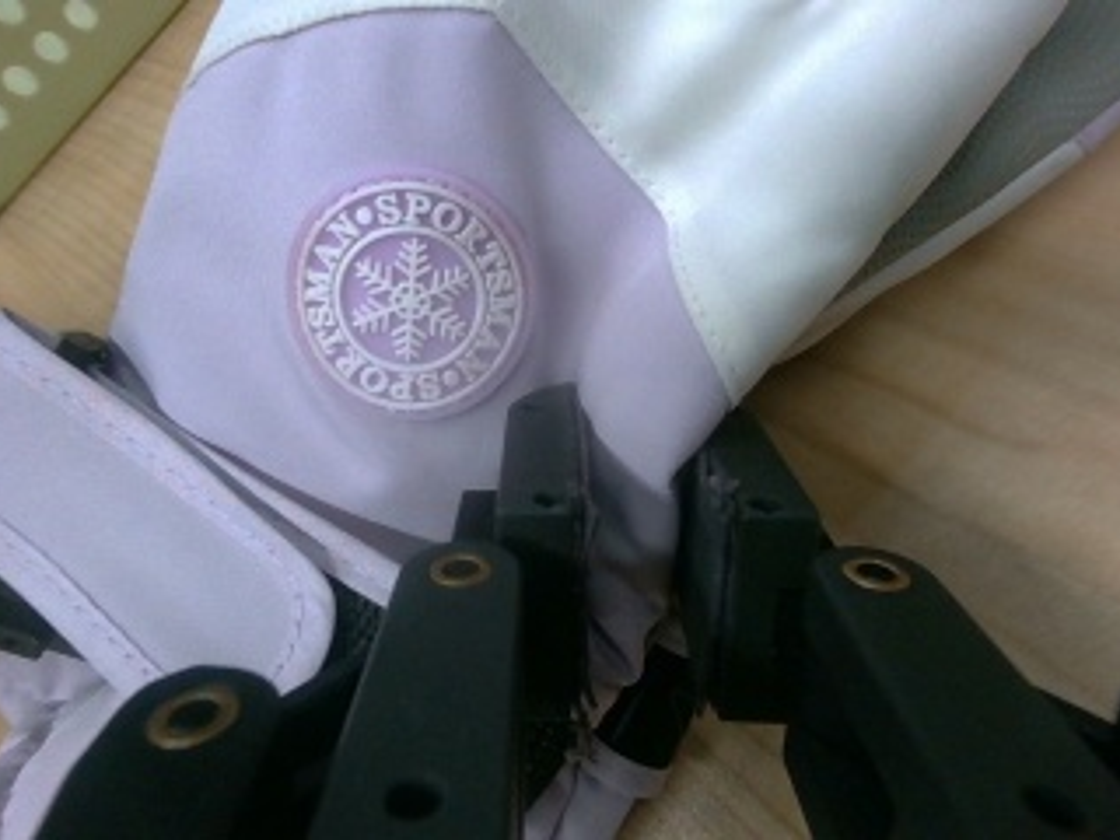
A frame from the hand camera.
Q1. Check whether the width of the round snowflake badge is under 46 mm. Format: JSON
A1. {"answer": true}

